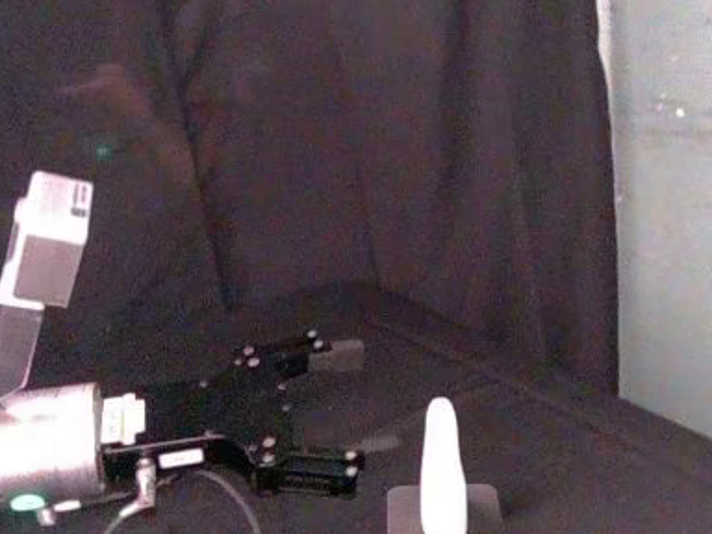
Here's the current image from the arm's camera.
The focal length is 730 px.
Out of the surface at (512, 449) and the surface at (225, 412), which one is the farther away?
the surface at (512, 449)
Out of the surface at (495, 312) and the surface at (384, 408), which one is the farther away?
the surface at (495, 312)
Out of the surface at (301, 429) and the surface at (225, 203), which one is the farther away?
the surface at (225, 203)
